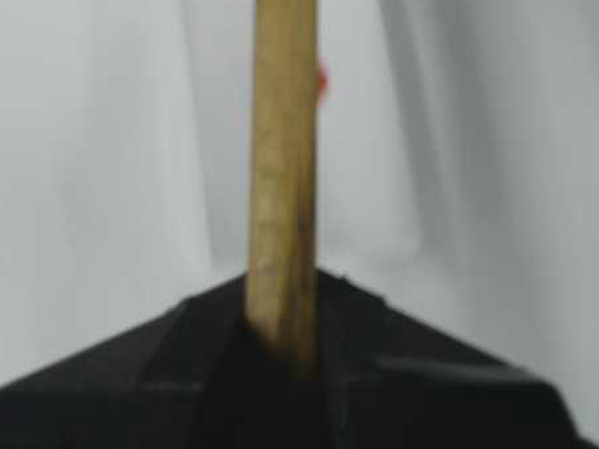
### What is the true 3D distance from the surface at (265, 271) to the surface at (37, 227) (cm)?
Close to 13.1 cm.

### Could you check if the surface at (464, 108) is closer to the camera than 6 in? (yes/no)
No

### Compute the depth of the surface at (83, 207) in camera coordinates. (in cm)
Its depth is about 23.4 cm.

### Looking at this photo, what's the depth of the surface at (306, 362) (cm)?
Roughly 11.7 cm from the viewpoint.

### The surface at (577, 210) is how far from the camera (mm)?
Its depth is about 247 mm.

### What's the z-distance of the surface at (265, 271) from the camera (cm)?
I'd say 11.9 cm.

